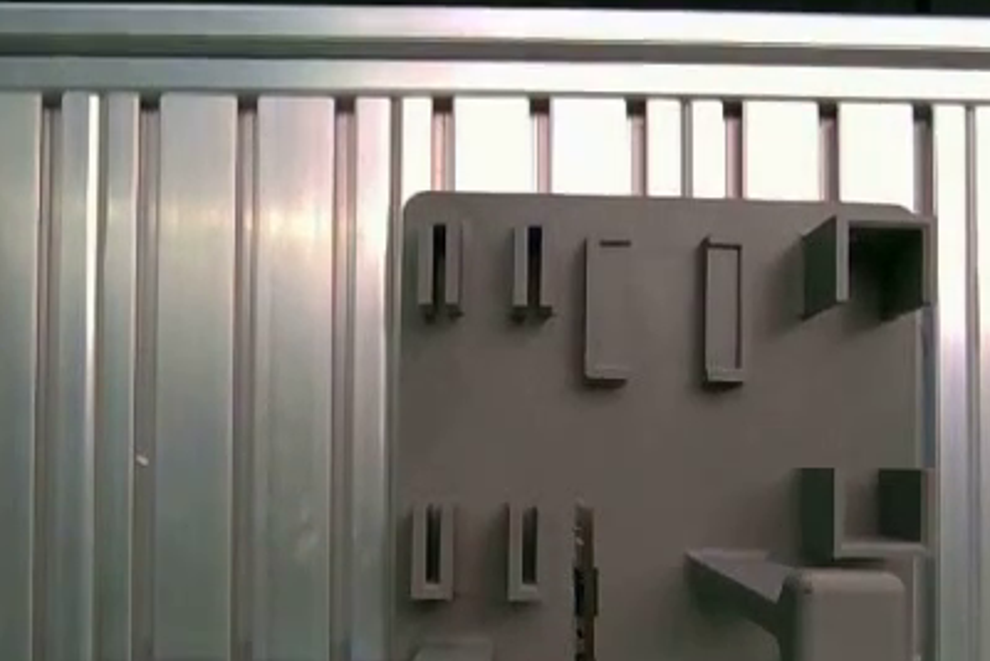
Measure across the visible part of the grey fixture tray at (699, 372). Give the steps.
Actual span ≈ 20.2 cm
Opposite edges: (394, 468), (924, 472)
Span in the image = √((924 − 394)² + (472 − 468)²) = 530 px
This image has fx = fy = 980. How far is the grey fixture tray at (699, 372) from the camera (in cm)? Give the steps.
Distance = focal length × actual span / span in the image = 980 × 20.2 / 530 = 37.4 cm
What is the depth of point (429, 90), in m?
0.40
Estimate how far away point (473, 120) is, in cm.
39.9
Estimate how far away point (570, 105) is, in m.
0.40
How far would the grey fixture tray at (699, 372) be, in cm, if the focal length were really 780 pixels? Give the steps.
Distance = focal length × actual span / span in the image = 780 × 20.2 / 530 = 29.7 cm
